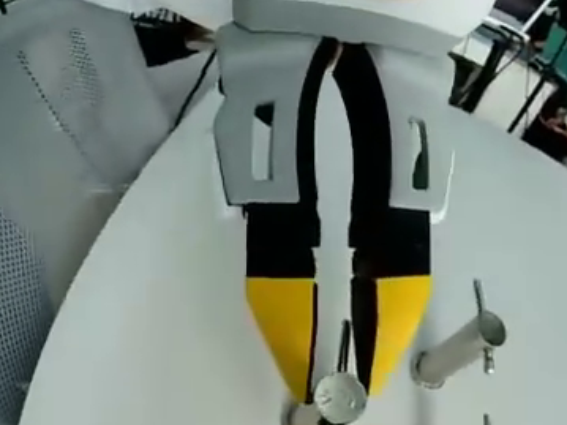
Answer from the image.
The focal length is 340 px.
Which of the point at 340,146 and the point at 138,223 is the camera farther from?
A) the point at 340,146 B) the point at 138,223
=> A)
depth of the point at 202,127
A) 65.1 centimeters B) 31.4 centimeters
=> B)
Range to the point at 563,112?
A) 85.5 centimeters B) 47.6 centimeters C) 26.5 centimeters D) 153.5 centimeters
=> D)
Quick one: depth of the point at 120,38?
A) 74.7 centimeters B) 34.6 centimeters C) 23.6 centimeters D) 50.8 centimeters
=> C)
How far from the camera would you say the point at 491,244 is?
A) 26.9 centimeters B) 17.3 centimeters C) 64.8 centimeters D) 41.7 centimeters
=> A)
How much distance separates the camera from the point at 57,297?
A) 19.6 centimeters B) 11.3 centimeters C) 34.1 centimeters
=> A)
